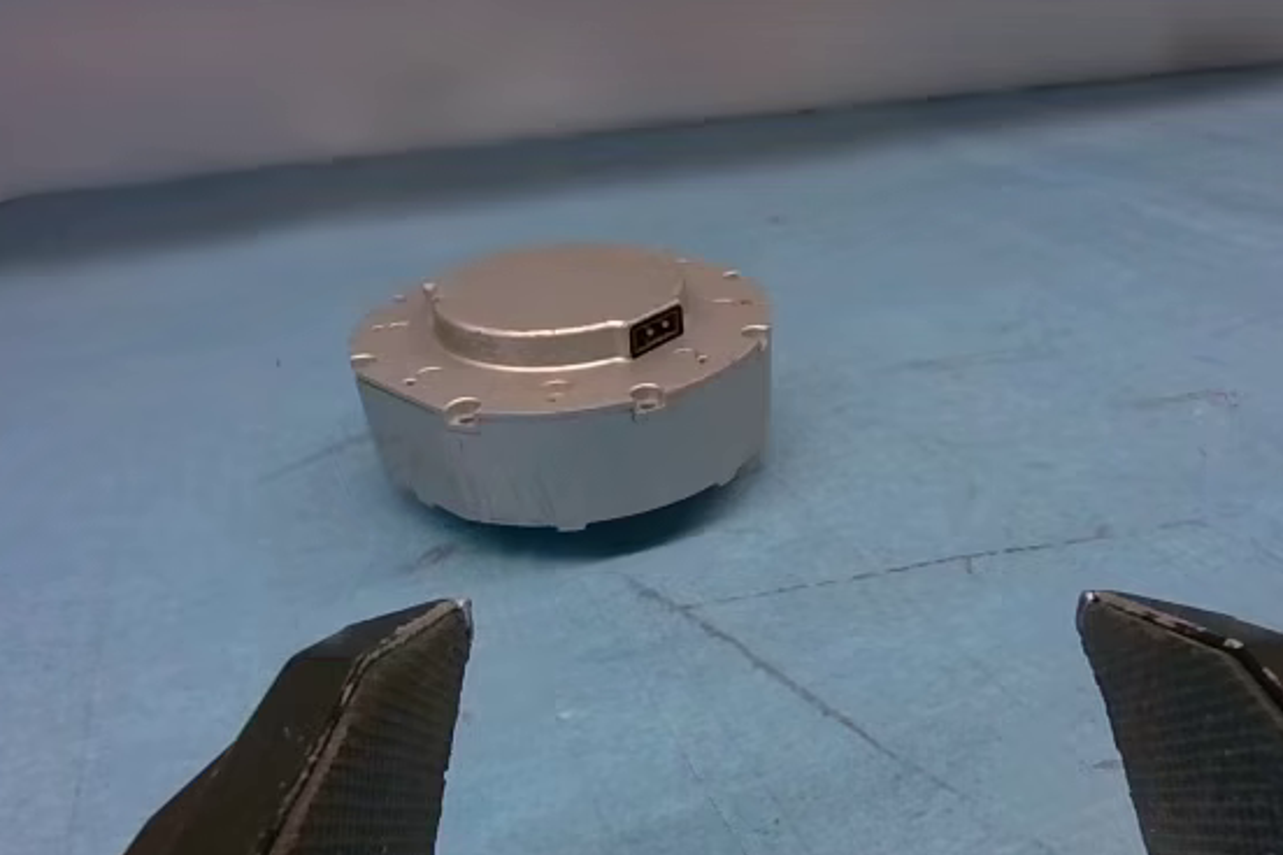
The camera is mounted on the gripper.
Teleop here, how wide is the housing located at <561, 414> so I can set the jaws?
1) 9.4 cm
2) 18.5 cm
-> 1
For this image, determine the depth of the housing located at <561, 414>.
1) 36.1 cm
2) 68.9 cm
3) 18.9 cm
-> 3
